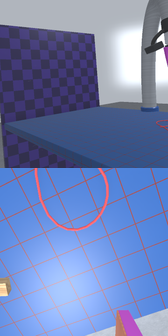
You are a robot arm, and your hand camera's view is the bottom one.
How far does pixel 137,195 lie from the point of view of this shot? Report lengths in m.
0.256 m

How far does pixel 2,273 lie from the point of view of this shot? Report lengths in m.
0.289 m

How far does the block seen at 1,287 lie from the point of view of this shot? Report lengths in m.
0.278 m

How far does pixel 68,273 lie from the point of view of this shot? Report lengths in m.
0.291 m

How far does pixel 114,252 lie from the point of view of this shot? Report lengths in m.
0.282 m

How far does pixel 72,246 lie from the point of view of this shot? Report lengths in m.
0.277 m

